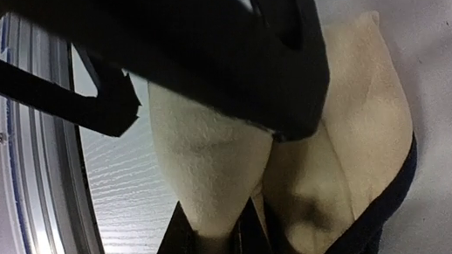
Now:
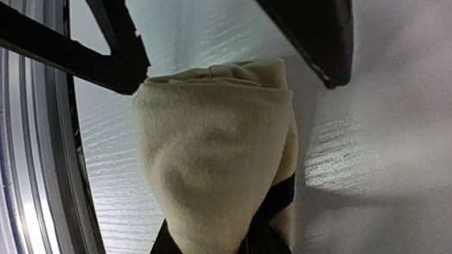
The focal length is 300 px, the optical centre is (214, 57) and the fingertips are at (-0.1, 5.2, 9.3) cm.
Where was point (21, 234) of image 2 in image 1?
[32, 248]
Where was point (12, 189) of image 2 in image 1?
[24, 206]
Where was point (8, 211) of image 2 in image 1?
[20, 225]
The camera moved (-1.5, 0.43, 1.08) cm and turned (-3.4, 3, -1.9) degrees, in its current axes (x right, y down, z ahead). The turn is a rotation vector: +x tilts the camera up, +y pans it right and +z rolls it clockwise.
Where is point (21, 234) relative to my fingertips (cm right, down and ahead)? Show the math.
Match in image 1: (32, 248)
Lens distortion: too large to triangulate
Depth: about 15.5 cm
Right of the camera: about -13.6 cm
Down from the camera: about 12.4 cm
Offset = (right, down, depth) - fingertips = (-13.6, 12.4, 15.5) - (-0.1, 5.2, 9.3) = (-13.5, 7.2, 6.2) cm
Between the fingers? no
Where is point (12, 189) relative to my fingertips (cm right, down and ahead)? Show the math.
Match in image 1: (24, 206)
Lens distortion: too large to triangulate
Depth: about 16.4 cm
Right of the camera: about -14.2 cm
Down from the camera: about 9.3 cm
Offset = (right, down, depth) - fingertips = (-14.2, 9.3, 16.4) - (-0.1, 5.2, 9.3) = (-14.1, 4.1, 7.1) cm
Between the fingers? no
